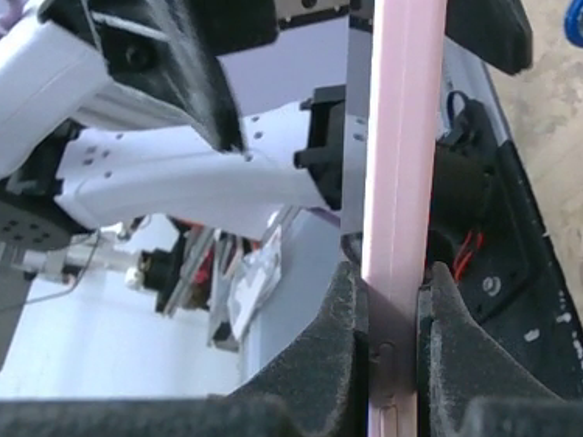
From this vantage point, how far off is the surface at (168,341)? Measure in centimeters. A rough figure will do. 293 centimeters
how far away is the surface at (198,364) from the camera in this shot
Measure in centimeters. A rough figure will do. 292 centimeters
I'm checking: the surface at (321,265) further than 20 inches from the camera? yes
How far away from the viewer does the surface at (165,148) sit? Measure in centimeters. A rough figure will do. 49 centimeters
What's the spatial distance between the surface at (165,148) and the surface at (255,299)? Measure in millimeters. 489 millimeters
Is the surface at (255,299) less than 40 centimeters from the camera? no
